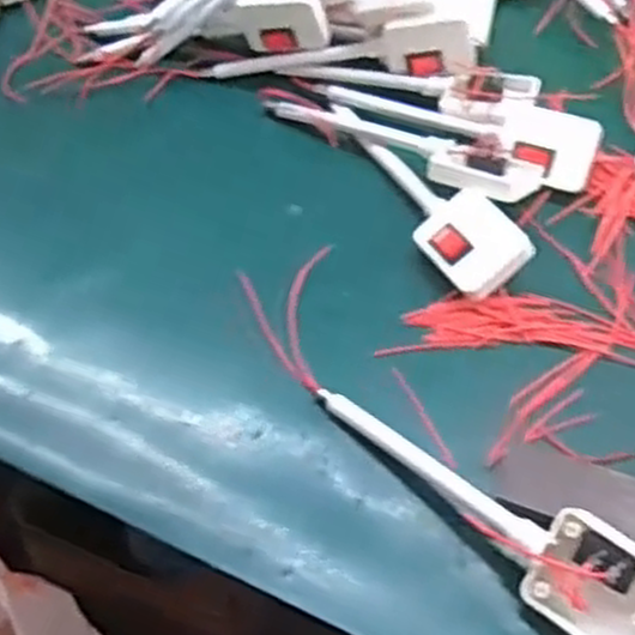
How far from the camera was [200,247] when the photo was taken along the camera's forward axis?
459 millimetres

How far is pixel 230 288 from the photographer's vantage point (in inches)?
17.27

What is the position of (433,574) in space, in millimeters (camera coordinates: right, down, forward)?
(43, 93, 364)

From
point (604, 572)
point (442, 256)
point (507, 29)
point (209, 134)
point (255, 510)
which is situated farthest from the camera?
point (507, 29)

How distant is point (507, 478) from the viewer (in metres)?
0.370

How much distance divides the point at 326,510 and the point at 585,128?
22.8cm

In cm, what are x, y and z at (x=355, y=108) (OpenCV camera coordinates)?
(2.0, -11.3, 49.5)

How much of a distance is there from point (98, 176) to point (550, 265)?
23.2 cm

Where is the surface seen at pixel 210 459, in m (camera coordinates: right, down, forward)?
(-0.044, 0.056, 0.390)

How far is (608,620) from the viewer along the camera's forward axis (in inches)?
13.00

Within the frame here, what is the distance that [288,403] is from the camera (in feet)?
1.314

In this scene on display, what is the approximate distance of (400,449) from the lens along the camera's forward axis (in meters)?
0.377

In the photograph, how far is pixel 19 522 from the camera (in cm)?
88.4

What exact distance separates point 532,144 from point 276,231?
135 millimetres

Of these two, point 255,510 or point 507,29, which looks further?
point 507,29

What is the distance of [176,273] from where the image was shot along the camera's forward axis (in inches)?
17.83

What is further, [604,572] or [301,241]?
[301,241]

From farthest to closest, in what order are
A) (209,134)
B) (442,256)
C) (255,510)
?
(209,134), (442,256), (255,510)

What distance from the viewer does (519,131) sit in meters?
0.465

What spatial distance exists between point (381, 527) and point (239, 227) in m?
0.167

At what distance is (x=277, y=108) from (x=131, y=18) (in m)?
0.112

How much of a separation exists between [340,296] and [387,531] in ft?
0.359

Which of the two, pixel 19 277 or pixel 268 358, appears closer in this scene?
pixel 268 358
